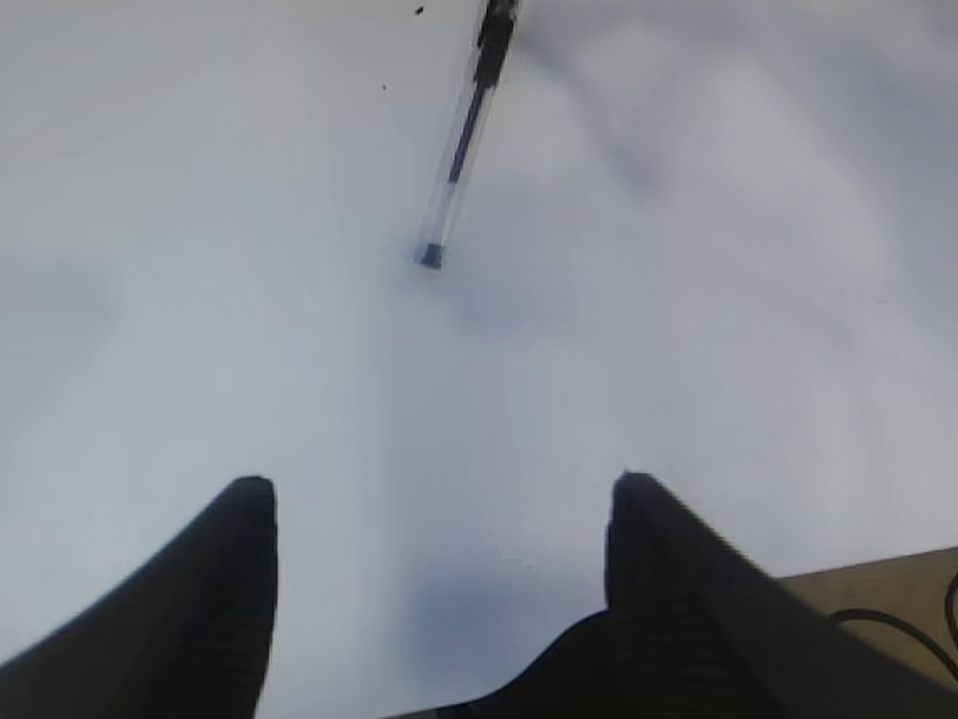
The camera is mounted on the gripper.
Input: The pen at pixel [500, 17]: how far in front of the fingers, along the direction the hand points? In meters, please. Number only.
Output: 0.272
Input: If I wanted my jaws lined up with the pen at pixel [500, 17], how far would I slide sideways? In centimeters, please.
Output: right: 2.6
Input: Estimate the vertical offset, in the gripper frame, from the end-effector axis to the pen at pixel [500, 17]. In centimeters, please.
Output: up: 6.6
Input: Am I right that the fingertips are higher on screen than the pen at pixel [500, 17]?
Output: no
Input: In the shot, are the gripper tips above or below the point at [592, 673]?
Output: above
